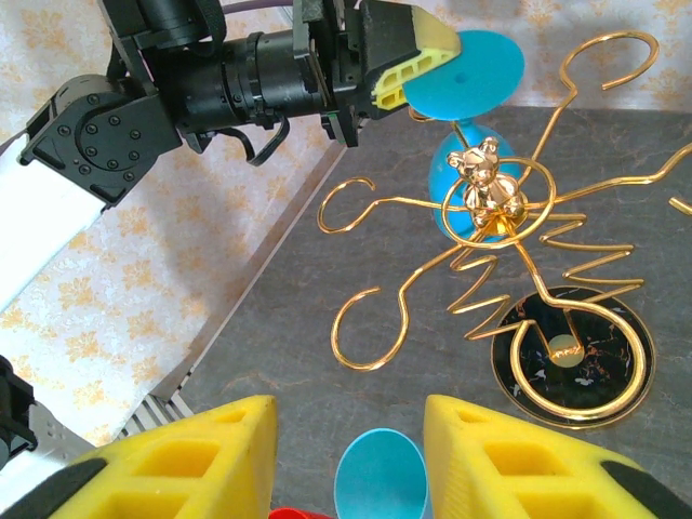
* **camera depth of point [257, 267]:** 871mm
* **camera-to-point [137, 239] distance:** 707mm
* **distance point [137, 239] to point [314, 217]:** 309mm
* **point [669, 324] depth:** 424mm
